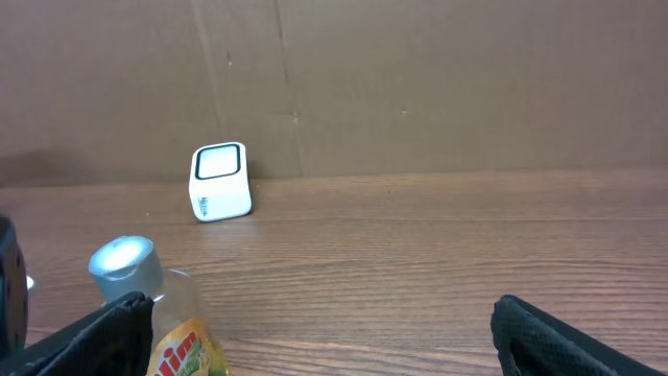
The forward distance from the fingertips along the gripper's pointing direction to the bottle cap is 74 mm.
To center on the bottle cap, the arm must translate left.
